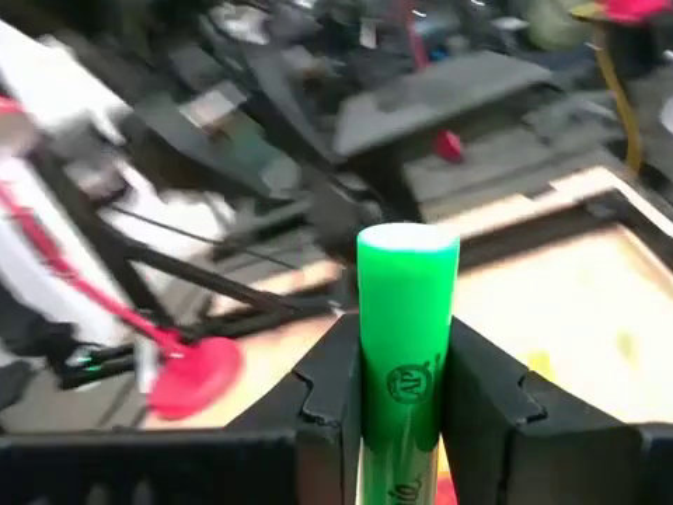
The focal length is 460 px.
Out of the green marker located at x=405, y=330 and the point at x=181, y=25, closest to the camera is the green marker located at x=405, y=330.
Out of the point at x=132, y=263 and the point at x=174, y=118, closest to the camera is the point at x=174, y=118.
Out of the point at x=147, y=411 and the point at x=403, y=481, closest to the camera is the point at x=403, y=481.
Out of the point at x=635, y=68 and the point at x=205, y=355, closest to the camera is the point at x=205, y=355.
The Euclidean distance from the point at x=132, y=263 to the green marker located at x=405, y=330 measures seventy-three centimetres.
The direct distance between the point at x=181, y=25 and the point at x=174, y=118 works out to five centimetres.
